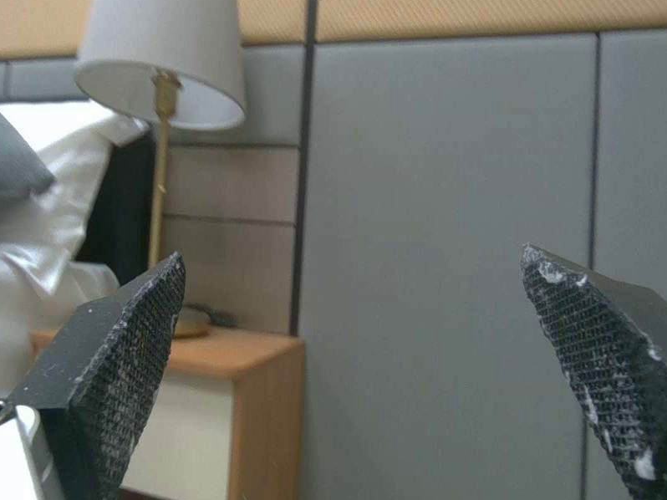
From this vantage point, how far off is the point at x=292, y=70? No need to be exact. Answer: around 88 centimetres
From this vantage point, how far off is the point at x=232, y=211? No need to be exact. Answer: around 88 centimetres
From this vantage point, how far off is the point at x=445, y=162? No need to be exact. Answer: around 82 centimetres
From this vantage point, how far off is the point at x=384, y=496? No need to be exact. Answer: around 81 centimetres
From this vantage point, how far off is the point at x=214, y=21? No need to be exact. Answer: around 73 centimetres
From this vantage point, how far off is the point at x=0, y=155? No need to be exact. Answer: around 61 centimetres
